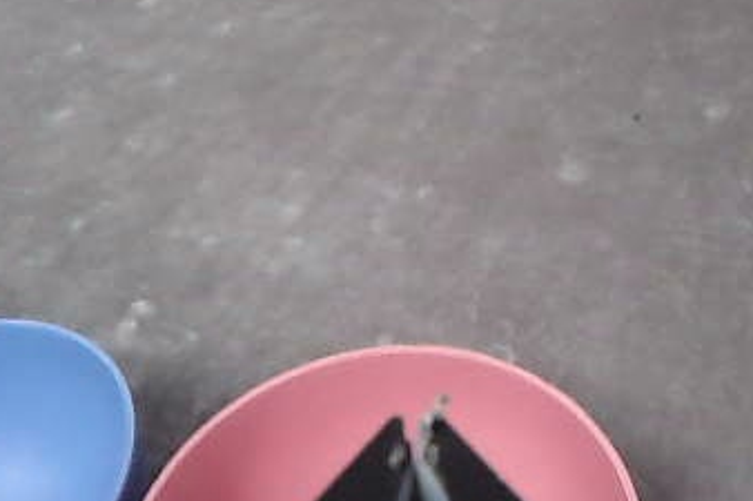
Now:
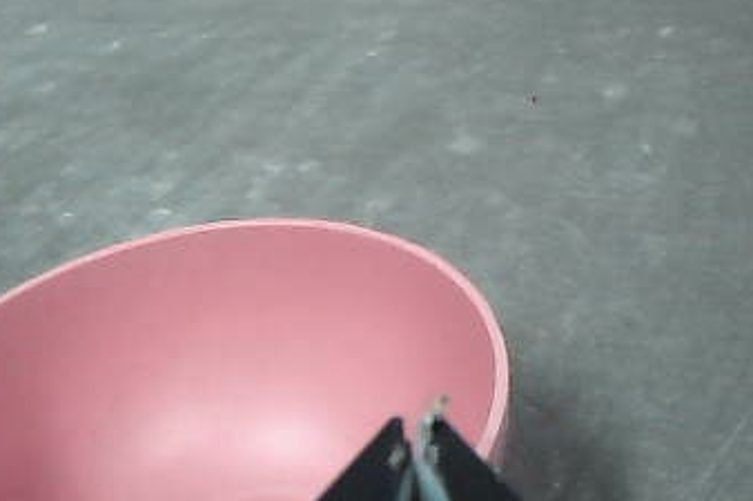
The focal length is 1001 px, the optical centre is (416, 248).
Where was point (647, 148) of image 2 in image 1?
[749, 185]
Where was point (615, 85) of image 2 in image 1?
[718, 103]
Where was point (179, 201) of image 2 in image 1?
[309, 229]
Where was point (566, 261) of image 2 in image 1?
[673, 322]
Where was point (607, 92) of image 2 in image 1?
[709, 112]
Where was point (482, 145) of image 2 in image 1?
[588, 174]
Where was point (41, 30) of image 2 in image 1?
[152, 3]
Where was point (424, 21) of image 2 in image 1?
[525, 7]
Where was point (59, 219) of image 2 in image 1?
[202, 245]
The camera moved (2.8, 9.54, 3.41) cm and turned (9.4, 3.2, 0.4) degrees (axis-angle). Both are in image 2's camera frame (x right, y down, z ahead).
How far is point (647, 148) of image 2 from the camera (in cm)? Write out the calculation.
Match in image 1: (749, 185)
Lens distortion: small
Corrected for the turn = (749, 185) rotated by (-9.4, -3.2, -0.4) degrees = (689, 347)
Disparity in y = 347 - 148 = 199 px
Pixels from centre = 347 - 248 = 99 px
Depth = (focal length * move down - pixels from centre * move ahead) / disparity = (1001 * 9.54 - 99 * 3.41) / 199 = (9549.54 - 337.59) / 199 = 9211.95 / 199 = 46.3 cm
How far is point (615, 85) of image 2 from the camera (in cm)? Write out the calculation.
Match in image 1: (718, 103)
Lens distortion: small
Corrected for the turn = (718, 103) rotated by (-9.4, -3.2, -0.4) degrees = (655, 267)
Disparity in y = 267 - 85 = 182 px
Pixels from centre = 267 - 248 = 19 px
Depth = (focal length * move down - pixels from centre * move ahead) / disparity = (1001 * 9.54 - 19 * 3.41) / 182 = (9549.54 - 64.79) / 182 = 9484.75 / 182 = 52.1 cm
